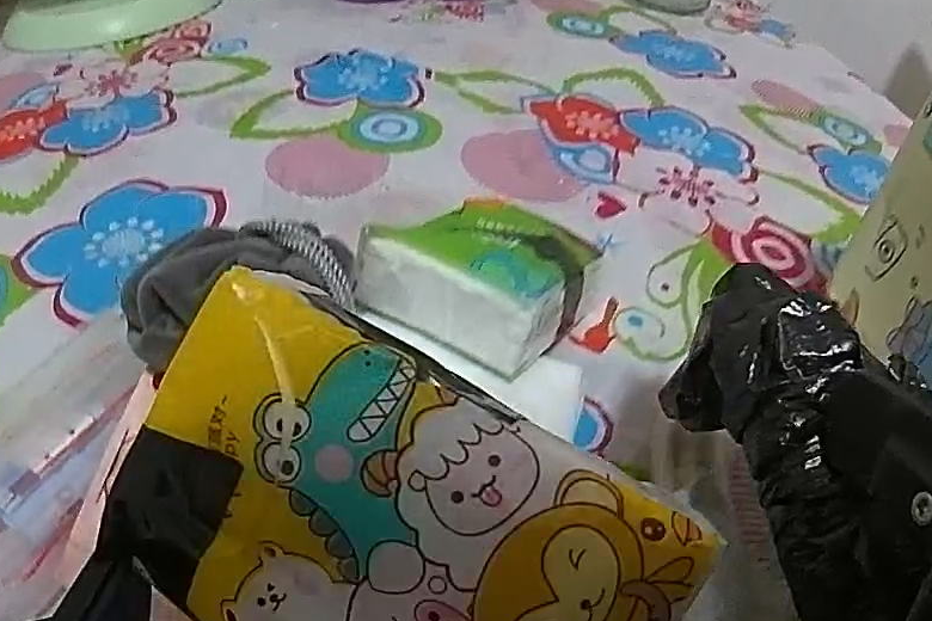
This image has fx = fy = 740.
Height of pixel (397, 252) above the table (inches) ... 1.7
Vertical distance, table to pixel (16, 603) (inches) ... 0.0
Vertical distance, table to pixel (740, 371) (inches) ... 2.3
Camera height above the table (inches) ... 6.2
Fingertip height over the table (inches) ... 1.6
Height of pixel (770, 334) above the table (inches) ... 2.6
